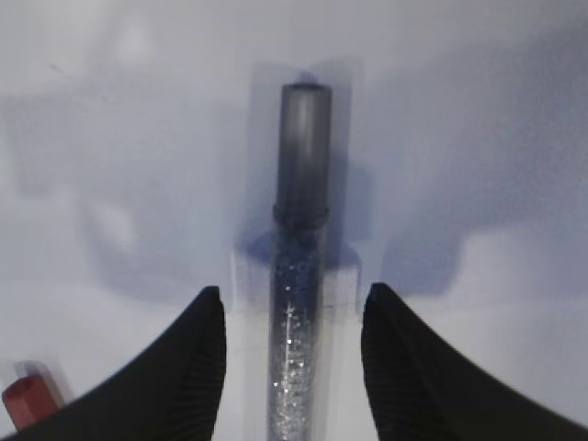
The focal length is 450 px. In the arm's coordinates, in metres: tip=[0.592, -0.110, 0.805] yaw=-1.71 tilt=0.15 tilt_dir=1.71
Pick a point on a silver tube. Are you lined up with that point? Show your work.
Silver tube: at (296, 349)
Where the gripper would land: (291, 298)
Offset right in the image ≈ 0.002 m
Offset up in the image ≈ -0.013 m
Image right, in the arm's axes = (cos(yaw), sin(yaw)) = (cos(-1.71), sin(-1.71)) = (-0.139, -0.990)
Image up, in the arm's axes = (-sin(yaw), cos(yaw)) = (0.990, -0.139)
Move = offset right · image right + offset up · image up = 0.002 · (-0.139, -0.990) + (-0.013) · (0.990, -0.139) = (-0.013, 0.000) m
New position = tip + move = (0.592, -0.110) + (-0.013, 0.000) = (0.579, -0.110) m
Length of the move = √((-0.013)² + 0.000²) = 0.013 m
Lined up (within 0.02 m)? 0.013 < 0.02, so yes
